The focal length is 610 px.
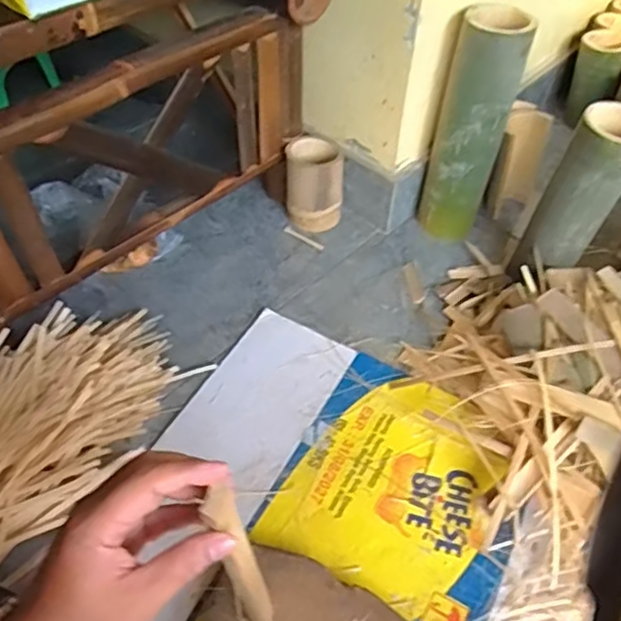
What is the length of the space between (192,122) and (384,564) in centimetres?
84.1

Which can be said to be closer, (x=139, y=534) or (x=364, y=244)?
(x=139, y=534)

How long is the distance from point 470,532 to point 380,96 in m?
0.572

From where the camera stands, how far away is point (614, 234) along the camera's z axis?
1.093 meters

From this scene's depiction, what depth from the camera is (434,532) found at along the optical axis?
65.5cm

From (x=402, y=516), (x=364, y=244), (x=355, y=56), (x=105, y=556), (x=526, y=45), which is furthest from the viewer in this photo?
(x=364, y=244)

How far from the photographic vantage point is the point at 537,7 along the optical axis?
3.719 ft

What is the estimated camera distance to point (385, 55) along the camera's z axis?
2.612 ft

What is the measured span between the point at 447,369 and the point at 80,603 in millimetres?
549

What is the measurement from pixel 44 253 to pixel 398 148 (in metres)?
0.500

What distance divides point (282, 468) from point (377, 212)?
437 mm

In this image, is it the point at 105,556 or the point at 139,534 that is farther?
the point at 139,534

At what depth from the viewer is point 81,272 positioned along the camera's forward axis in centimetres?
74.9

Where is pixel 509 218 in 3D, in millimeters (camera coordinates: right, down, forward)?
(340, -157, 1030)

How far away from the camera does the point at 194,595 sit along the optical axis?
1.985ft

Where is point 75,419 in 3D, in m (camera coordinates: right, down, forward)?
(-0.255, 0.118, 0.660)

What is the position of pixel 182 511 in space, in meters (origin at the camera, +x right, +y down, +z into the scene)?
(-0.085, 0.134, 0.406)

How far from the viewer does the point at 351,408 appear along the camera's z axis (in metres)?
0.753

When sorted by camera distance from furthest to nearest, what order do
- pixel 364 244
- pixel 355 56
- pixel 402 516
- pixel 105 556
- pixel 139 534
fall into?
pixel 364 244
pixel 355 56
pixel 402 516
pixel 139 534
pixel 105 556

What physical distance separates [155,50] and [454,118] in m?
0.403

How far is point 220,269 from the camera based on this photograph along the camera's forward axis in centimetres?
90.1

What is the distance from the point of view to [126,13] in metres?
0.708

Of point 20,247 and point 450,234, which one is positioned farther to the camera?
point 450,234
